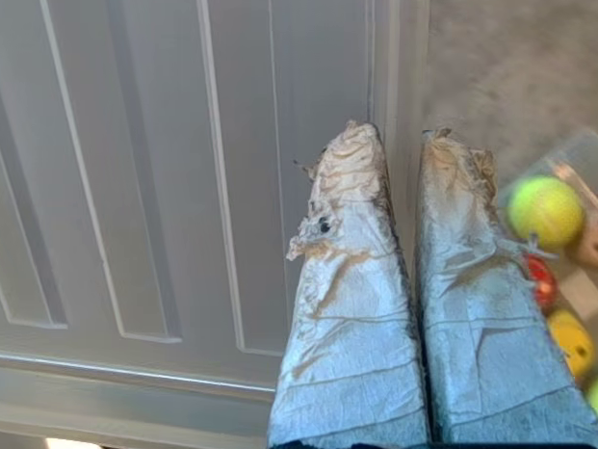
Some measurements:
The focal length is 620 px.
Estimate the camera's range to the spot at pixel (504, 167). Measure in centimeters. Approximately 61.9 cm.
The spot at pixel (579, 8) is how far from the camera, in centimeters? Around 62.7 cm.
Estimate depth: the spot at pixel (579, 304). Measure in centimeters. That's 60.0 cm.
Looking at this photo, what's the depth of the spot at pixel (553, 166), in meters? Estimated at 0.607 m.
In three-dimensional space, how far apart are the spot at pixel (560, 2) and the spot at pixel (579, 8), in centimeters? Around 2.0 cm.
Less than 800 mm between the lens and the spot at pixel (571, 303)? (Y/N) Y
